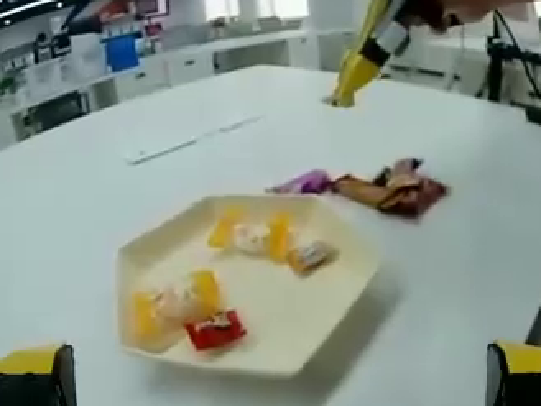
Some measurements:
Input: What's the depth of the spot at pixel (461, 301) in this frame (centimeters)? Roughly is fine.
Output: 24cm.
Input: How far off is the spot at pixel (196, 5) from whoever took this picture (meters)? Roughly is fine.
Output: 5.48m.
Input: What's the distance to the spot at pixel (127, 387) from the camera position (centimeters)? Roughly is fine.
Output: 21cm.
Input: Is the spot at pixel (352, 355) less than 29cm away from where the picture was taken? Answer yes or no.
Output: Yes.
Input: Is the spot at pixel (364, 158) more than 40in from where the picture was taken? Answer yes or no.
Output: No.
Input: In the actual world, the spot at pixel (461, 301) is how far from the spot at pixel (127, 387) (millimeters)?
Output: 262mm.
